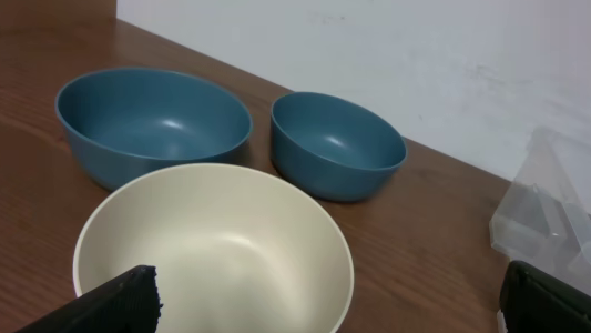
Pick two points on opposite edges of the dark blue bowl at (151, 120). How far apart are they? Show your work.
Physical span ≈ 16.0 cm
Edges: (68, 139), (238, 99)
Span in the image = √((238 − 68)² + (139 − 99)²) = 175 px
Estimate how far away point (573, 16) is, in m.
0.475
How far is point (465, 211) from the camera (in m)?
0.478
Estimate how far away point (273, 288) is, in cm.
27.8
